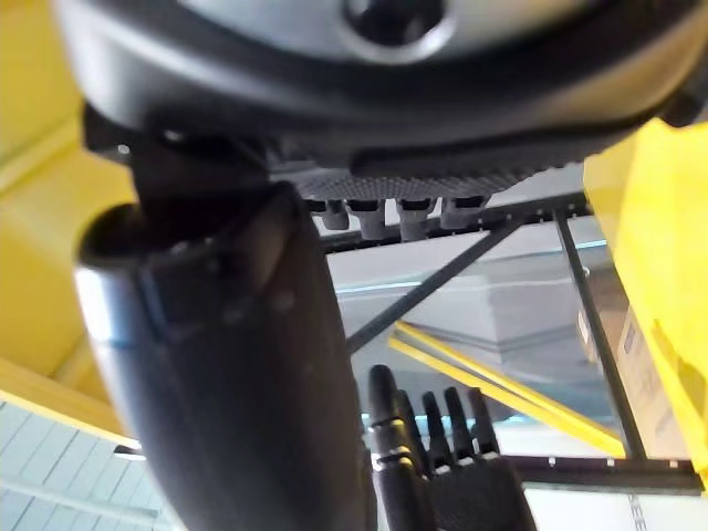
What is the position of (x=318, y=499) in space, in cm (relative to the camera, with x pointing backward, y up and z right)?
(-6.5, -4.5, -0.8)

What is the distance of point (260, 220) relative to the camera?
0.172 feet

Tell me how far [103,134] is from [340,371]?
0.200ft

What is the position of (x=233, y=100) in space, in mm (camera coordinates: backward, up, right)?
(-50, 25, -19)

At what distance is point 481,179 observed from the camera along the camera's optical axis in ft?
0.23

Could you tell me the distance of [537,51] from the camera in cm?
4.8

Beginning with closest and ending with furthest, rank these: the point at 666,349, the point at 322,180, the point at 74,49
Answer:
the point at 74,49, the point at 322,180, the point at 666,349

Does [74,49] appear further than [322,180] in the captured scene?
No

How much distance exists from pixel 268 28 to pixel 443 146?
33mm

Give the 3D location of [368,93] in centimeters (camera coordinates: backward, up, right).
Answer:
(-5.1, 2.7, 0.1)

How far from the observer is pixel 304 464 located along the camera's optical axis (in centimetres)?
6.1

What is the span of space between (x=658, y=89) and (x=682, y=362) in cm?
42.2

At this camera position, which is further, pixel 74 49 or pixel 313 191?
pixel 313 191

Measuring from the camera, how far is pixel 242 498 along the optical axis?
0.188 feet

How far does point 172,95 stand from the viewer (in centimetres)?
4.9

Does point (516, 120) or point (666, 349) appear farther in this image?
point (666, 349)

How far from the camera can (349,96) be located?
5.1cm

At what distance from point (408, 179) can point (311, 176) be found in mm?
21

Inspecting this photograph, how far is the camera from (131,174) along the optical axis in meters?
0.06

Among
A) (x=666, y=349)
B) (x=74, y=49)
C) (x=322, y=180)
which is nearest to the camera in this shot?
(x=74, y=49)

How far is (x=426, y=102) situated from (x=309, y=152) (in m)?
0.02

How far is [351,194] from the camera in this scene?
0.09 meters

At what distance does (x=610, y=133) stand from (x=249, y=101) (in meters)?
0.06
